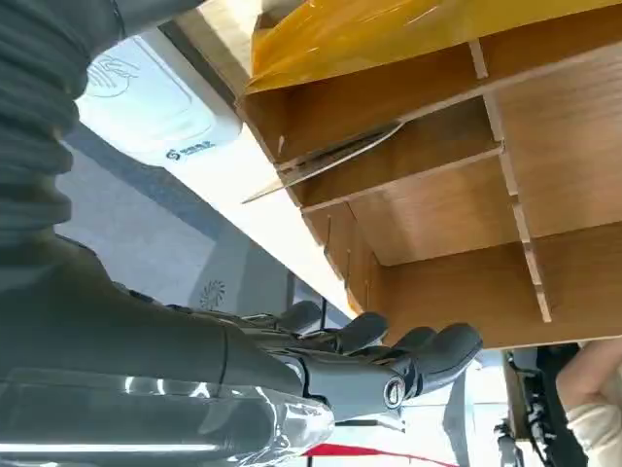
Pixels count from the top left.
- camera depth of the surface at [443, 302]: 248 millimeters
- measured depth of the surface at [513, 340]: 216 millimeters
- the surface at [346, 210] camera range: 253 millimeters
- depth reading for the surface at [494, 102]: 154 millimeters
- the surface at [443, 302] → the surface at [346, 210] length: 81 millimeters
